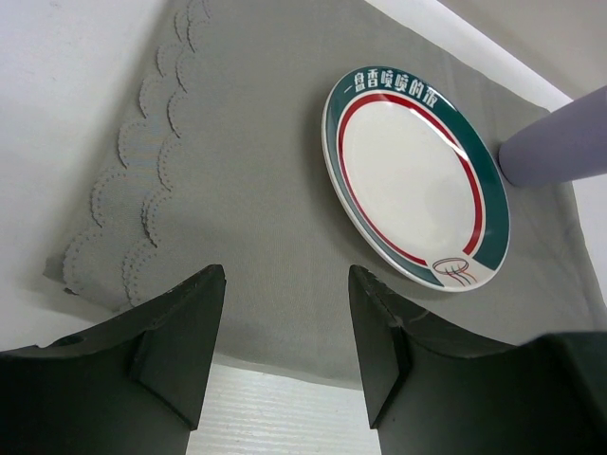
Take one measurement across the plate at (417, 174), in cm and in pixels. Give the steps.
Real span ≈ 19.6 cm
Edge pixels: (346, 74), (485, 283)
Span in the image = √((485 − 346)² + (283 − 74)²) = 251 px
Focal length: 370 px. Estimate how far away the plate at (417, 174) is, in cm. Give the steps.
Distance from the camera = focal length × real span ÷ span in the image = 370 × 19.6 ÷ 251 = 28.9 cm
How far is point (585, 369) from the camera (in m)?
0.03
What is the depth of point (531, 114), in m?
0.45
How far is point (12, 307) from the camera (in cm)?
16.3
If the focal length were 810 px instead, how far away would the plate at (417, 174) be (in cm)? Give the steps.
Distance from the camera = focal length × real span ÷ span in the image = 810 × 19.6 ÷ 251 = 63.3 cm
